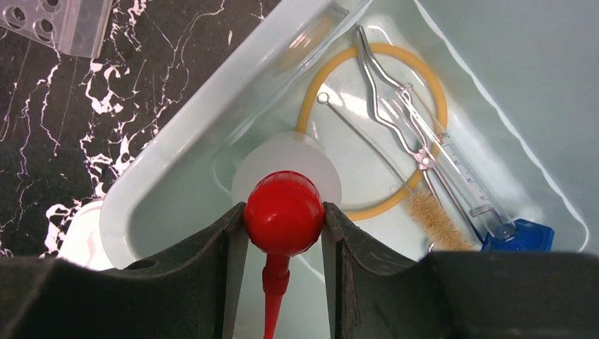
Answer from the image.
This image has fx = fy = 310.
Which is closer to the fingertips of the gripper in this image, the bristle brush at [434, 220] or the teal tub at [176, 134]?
The teal tub
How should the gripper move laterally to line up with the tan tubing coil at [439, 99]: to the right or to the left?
Right
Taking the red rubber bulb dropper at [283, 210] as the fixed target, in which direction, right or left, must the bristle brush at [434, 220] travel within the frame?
Left
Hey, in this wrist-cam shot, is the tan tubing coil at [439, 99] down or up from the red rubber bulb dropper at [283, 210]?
Up
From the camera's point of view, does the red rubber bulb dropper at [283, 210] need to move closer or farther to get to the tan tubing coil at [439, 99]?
Farther
